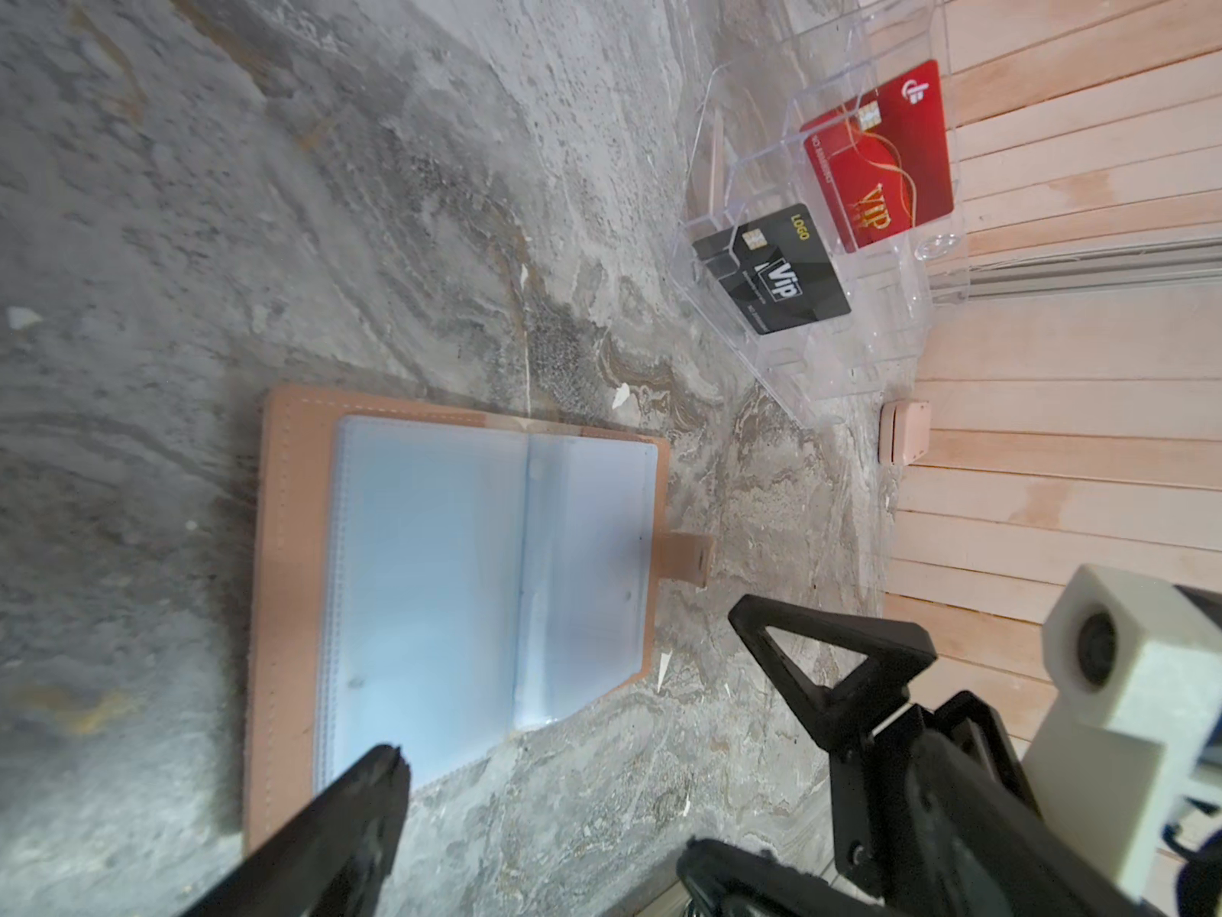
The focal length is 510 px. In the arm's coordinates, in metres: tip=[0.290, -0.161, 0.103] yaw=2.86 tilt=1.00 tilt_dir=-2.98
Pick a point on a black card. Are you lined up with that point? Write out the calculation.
Black card: pixel (768, 259)
Where the gripper would land if lowered straight down: (431, 656)
Error right in the picture ~ 0.165 m
Error up in the picture ~ 0.129 m
Picture right, in the arm's axes = (cos(yaw), sin(yaw)) = (cos(2.86), sin(2.86)) = (-0.961, 0.278)
Picture up, in the arm's axes = (-sin(yaw), cos(yaw)) = (-0.278, -0.961)
Move = error right * picture right + error up * picture up = 0.165 * (-0.961, 0.278) + 0.129 * (-0.278, -0.961) = (-0.194, -0.078) m
Goal = tip + move = (0.290, -0.161) + (-0.194, -0.078) = (0.096, -0.239) m
Length of the move = sqrt((-0.194)**2 + (-0.078)**2) = 0.209 m
Lined up (within 0.02 m)? 0.209 >= 0.02, so no
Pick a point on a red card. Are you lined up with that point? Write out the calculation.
Red card: pixel (880, 157)
Where the gripper would land if lowered straight down: (431, 656)
Error right in the picture ~ 0.185 m
Error up in the picture ~ 0.168 m
Picture right, in the arm's axes = (cos(yaw), sin(yaw)) = (cos(2.86), sin(2.86)) = (-0.961, 0.278)
Picture up, in the arm's axes = (-sin(yaw), cos(yaw)) = (-0.278, -0.961)
Move = error right * picture right + error up * picture up = 0.185 * (-0.961, 0.278) + 0.168 * (-0.278, -0.961) = (-0.224, -0.110) m
Goal = tip + move = (0.290, -0.161) + (-0.224, -0.110) = (0.066, -0.271) m
Length of the move = sqrt((-0.224)**2 + (-0.110)**2) = 0.250 m
Lined up (within 0.02 m)? 0.250 >= 0.02, so no
